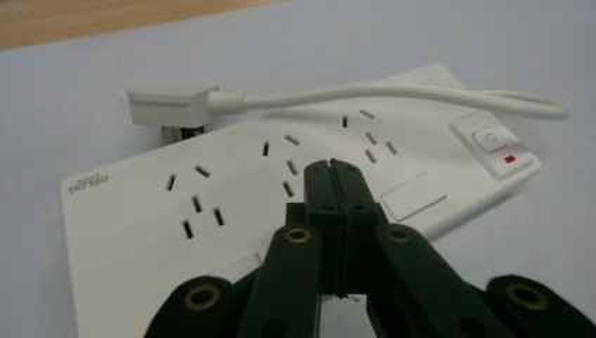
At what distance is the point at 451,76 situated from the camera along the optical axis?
7.25 inches

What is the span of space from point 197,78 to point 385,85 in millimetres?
123

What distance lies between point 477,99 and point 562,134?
0.122 metres

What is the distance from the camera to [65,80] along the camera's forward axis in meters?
0.186

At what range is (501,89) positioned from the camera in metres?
0.219

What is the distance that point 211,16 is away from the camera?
0.760 feet

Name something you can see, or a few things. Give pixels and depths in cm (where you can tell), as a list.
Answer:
- white cable [394,95]
- white power strip [232,190]: 13.0 cm
- switch [489,138]: 15.7 cm

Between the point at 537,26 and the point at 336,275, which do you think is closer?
the point at 336,275

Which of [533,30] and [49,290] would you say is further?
[533,30]

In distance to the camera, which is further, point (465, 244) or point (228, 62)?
point (228, 62)

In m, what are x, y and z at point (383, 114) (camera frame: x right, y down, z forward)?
(0.045, -0.029, 0.161)

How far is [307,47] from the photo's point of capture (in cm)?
22.3

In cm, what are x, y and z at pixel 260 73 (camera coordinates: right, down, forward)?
(-2.5, -6.4, 20.4)

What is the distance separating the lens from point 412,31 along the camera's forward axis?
0.804ft

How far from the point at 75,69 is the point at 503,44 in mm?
317

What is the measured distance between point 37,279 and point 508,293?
16.8 cm

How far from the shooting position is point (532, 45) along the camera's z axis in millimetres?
251

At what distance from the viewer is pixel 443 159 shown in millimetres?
150
